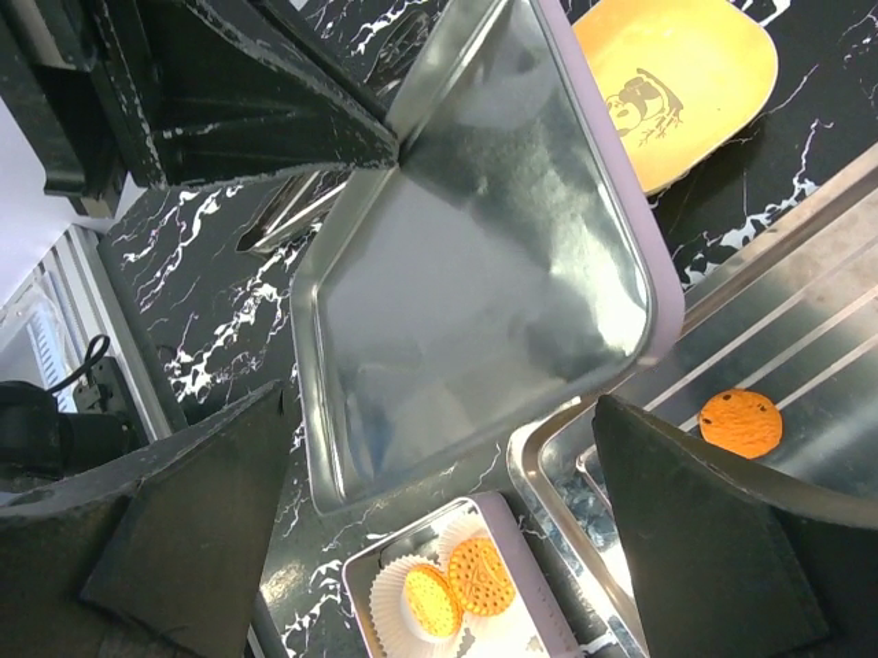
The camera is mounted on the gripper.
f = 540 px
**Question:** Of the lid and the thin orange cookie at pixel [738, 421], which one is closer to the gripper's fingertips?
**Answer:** The lid

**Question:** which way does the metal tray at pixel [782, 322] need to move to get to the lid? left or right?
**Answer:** Left

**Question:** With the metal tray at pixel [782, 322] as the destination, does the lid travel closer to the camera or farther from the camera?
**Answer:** Farther

